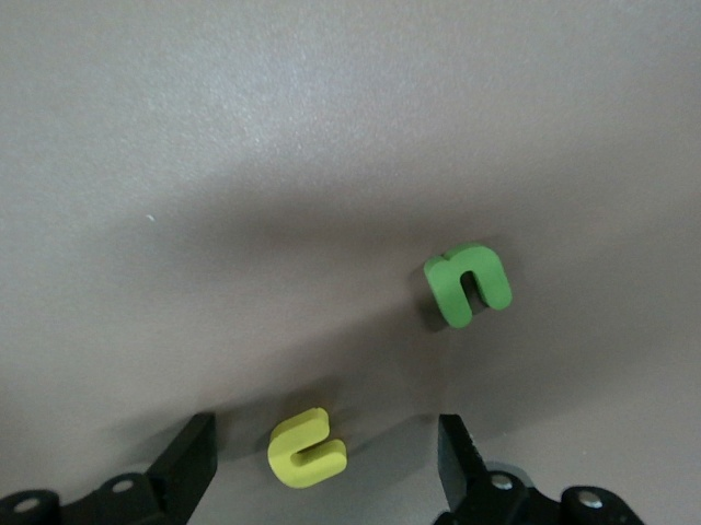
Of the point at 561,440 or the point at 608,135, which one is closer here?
the point at 608,135

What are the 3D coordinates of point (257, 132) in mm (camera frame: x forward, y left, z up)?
(127, 29, 40)

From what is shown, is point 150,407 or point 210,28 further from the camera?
point 150,407

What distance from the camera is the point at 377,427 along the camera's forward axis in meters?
0.150

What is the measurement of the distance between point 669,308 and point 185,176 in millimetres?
172

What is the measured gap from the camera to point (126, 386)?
0.457 ft

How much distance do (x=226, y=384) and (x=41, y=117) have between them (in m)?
0.097

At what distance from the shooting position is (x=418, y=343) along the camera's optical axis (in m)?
0.146

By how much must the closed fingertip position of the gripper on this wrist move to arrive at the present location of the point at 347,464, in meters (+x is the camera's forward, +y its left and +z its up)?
(-0.012, -0.008, -0.009)

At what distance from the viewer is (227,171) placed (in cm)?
12.8

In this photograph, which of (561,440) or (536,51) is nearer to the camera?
(536,51)

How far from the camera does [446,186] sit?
5.32 inches

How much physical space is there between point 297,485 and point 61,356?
0.088 meters

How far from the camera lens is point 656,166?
0.459ft

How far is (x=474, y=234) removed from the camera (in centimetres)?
13.9

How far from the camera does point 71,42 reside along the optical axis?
118 millimetres

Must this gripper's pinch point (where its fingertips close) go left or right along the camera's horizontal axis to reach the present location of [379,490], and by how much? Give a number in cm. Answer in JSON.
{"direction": "right", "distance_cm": 2.0}

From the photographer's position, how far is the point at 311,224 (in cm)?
13.4

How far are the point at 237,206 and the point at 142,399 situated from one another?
7.3 cm

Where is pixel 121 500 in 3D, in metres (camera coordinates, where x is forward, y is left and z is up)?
(0.101, 0.056, -0.056)

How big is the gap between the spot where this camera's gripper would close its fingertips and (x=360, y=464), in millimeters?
19

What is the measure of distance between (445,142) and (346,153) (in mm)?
31

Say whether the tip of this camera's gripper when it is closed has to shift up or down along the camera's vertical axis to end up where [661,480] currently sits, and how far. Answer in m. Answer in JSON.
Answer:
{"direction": "down", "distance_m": 0.022}

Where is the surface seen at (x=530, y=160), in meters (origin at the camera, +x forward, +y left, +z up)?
(0.136, -0.057, 0.035)

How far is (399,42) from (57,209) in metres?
0.114
